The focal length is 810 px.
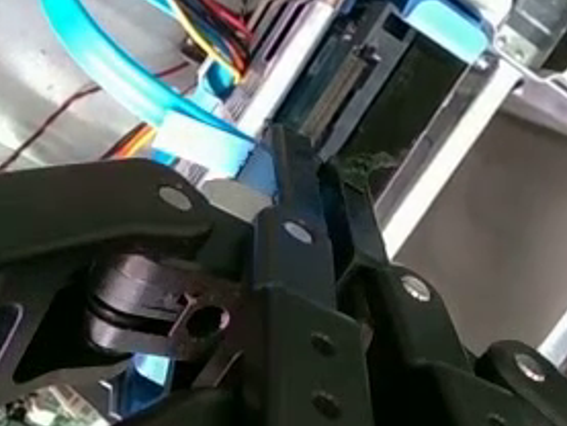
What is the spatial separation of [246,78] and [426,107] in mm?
55

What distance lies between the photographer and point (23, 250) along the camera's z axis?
0.287 feet

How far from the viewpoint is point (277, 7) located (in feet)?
0.722

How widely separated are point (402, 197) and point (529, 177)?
9.7 cm

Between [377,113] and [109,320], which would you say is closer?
[109,320]

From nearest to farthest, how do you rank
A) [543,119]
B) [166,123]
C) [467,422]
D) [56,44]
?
[467,422] < [166,123] < [543,119] < [56,44]

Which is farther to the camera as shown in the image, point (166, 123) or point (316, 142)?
point (316, 142)

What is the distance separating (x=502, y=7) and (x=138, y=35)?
177 millimetres

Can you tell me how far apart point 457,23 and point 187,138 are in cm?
5.7

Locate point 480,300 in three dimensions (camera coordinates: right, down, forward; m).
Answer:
(0.060, 0.027, 0.252)

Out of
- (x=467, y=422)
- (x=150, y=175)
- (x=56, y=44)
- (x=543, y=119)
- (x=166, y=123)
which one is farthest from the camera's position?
(x=56, y=44)

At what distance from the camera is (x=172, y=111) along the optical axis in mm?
151

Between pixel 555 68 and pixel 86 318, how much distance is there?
114 millimetres

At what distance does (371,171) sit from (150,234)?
0.085 m

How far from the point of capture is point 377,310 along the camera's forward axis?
0.120 meters

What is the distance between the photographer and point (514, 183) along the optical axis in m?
0.267

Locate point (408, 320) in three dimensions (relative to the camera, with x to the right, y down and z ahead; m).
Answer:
(0.018, 0.015, 0.115)

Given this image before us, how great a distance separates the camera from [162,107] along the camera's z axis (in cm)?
15.2

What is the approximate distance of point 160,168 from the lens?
0.388 feet

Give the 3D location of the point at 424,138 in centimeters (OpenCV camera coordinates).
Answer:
(3.0, -1.6, 17.7)

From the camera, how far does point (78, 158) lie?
0.321 metres

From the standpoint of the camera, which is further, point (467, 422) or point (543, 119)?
point (543, 119)

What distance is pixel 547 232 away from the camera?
23.3cm
